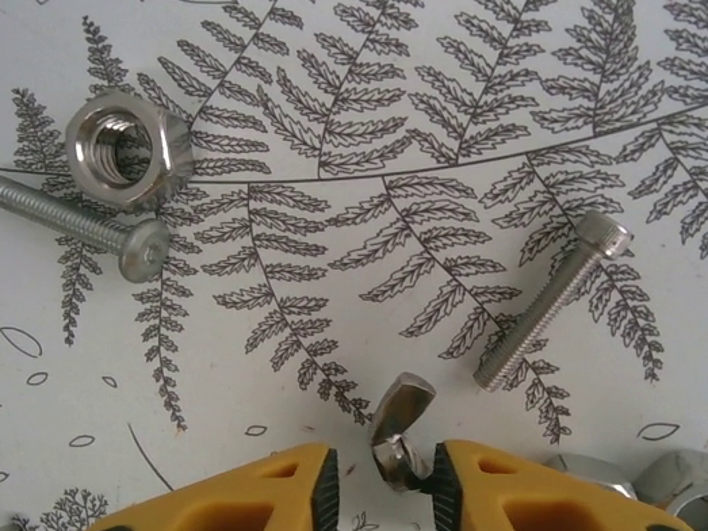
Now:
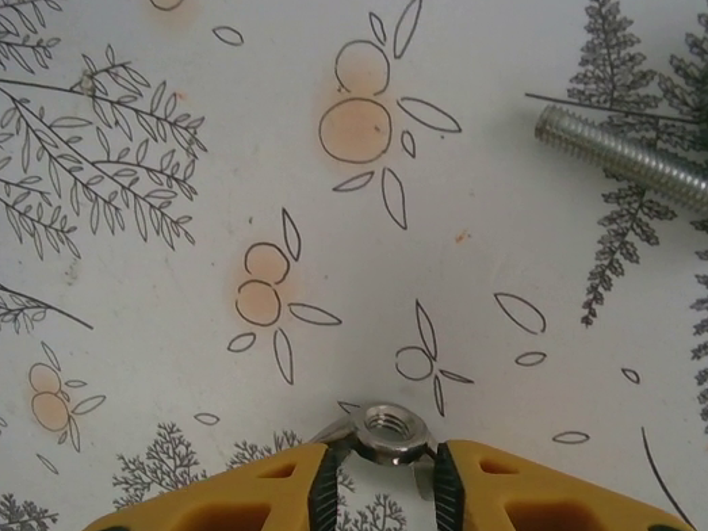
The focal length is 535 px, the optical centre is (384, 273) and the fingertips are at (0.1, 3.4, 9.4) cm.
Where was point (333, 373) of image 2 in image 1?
out of view
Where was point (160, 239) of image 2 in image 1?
out of view
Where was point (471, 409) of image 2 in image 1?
[5, 429]
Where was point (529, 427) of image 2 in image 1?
[50, 437]
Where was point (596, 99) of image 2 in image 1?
[35, 166]
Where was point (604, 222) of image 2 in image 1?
[62, 261]
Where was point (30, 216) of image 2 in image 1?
out of view
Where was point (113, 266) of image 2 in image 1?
out of view
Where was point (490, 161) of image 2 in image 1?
out of view
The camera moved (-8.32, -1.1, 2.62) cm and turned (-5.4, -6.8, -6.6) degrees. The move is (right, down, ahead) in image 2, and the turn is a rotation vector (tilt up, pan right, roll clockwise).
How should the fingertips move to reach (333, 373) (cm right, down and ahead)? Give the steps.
In image 1: out of view, so can't triangulate
Depth: about 10.0 cm
Right of the camera = (x - centre x) * depth / focal length = (333 - 384) * 10.0 / 535 = -1.0 cm
Down from the camera = (y - centre y) * depth / focal length = (373 - 273) * 10.0 / 535 = 1.9 cm
From the fingertips = (right, down, depth) - fingertips = (-1.0, 1.9, 10.0) - (0.1, 3.4, 9.4) = (-1.1, -1.5, 0.6) cm
Between the fingers? maybe
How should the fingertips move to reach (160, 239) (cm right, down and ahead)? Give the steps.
In image 1: out of view, so can't triangulate
Depth: about 10.4 cm
Right of the camera = (x - centre x) * depth / focal length = (160 - 384) * 10.4 / 535 = -4.4 cm
Down from the camera = (y - centre y) * depth / focal length = (239 - 273) * 10.4 / 535 = -0.7 cm
From the fingertips = (right, down, depth) - fingertips = (-4.4, -0.7, 10.4) - (0.1, 3.4, 9.4) = (-4.5, -4.1, 1.0) cm
Between the fingers? no
